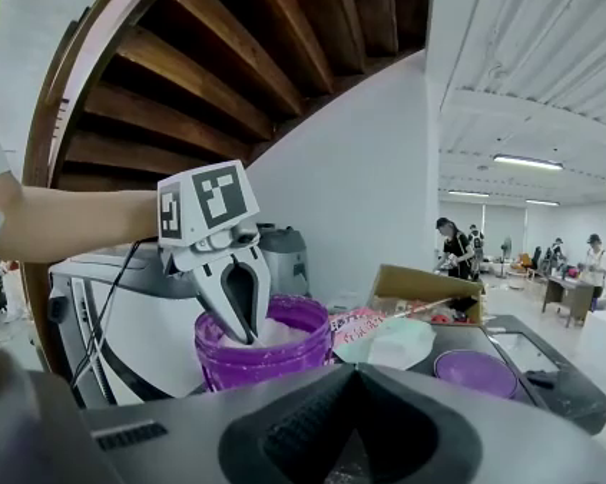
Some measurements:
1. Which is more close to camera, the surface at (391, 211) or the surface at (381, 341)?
the surface at (381, 341)
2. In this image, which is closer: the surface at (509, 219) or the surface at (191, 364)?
the surface at (191, 364)
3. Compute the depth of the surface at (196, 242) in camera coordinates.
around 0.22 m
